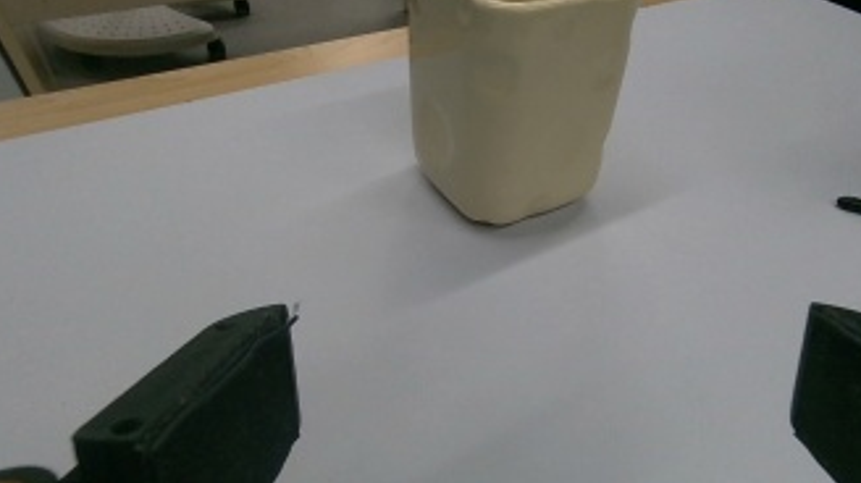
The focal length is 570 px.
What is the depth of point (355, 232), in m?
0.276
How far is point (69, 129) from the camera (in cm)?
32.6
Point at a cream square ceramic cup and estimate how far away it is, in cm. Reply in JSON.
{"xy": [518, 43], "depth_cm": 21.2}
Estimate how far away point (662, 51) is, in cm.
45.5
